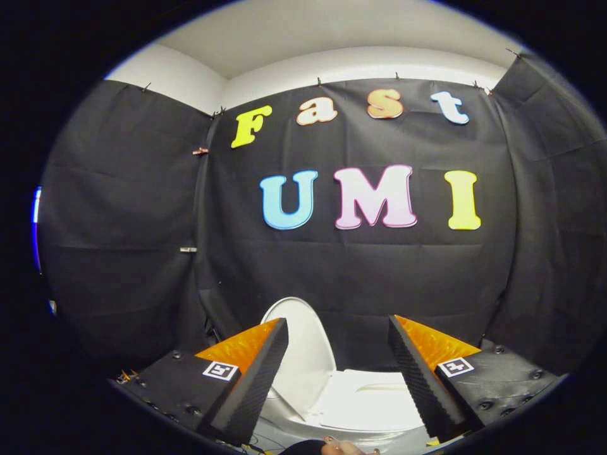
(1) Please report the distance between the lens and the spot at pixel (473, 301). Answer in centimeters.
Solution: It's about 65.6 cm away.
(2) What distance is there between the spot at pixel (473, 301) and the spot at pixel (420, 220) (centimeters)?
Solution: Around 52.7 cm, point to point.
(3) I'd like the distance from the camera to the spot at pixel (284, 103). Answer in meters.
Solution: The spot at pixel (284, 103) sits about 1.172 m away.
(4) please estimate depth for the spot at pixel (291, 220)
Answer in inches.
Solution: Roughly 39.4 in from the viewpoint.
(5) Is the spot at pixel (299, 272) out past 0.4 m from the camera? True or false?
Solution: True.
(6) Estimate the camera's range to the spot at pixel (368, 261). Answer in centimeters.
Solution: It's about 85.3 cm away.
